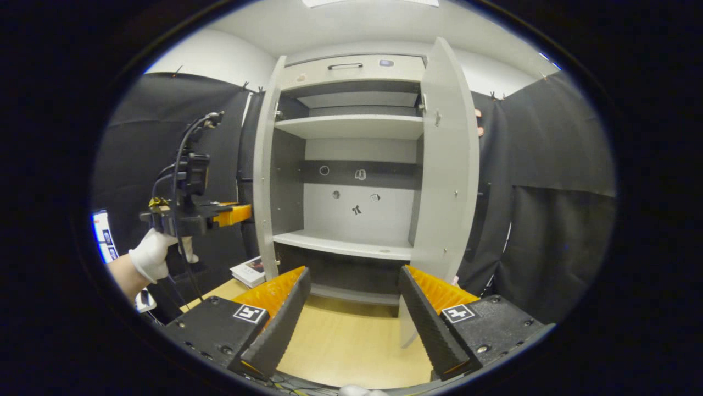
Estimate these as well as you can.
How far away does the surface at [229, 197] sit from the point where this was shot in m?
=> 0.651 m
Which one is deeper in the image, the surface at [436, 315] or the surface at [228, 149]?
=> The surface at [228, 149]
How far is the surface at [435, 318] from where the picture was taken in m?
=> 0.065 m
Out of the surface at [492, 197] and the surface at [421, 278], which one is the farther away?
=> The surface at [492, 197]
How far from the surface at [436, 315] is the surface at [421, 278] in m?
=> 0.052 m
What is the depth value of the surface at [483, 237] in m?
=> 0.608 m
